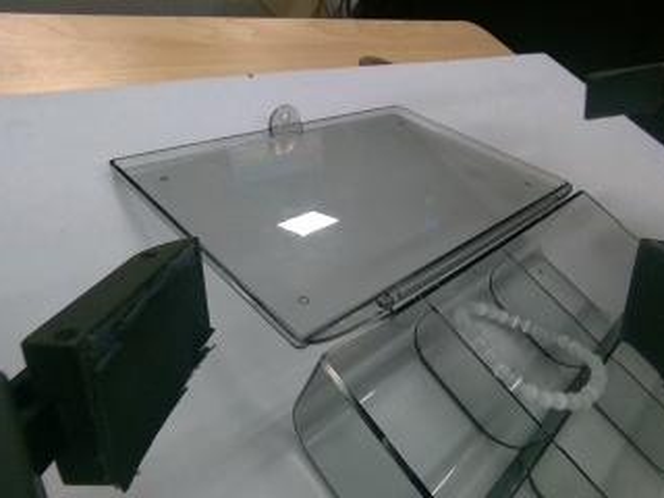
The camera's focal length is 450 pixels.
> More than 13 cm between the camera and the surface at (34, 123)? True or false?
True
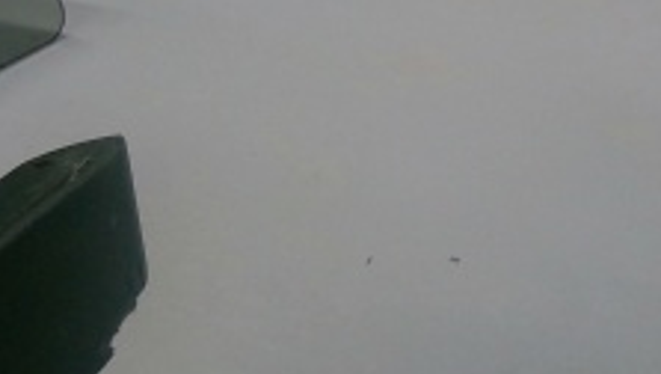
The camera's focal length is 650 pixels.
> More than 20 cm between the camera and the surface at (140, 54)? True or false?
True
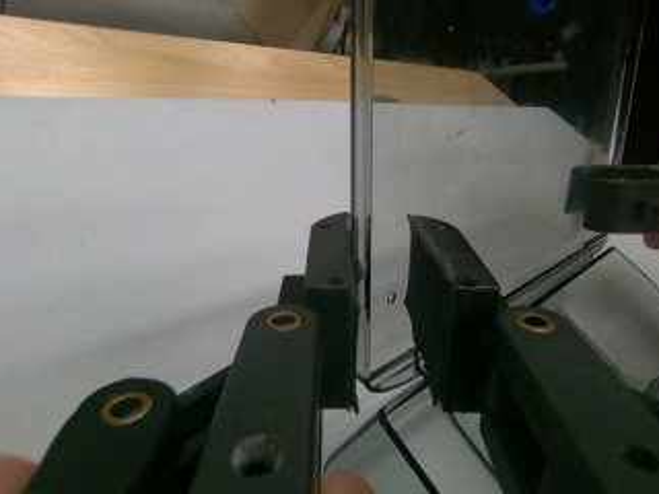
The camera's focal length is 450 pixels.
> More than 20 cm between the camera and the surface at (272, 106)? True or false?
True
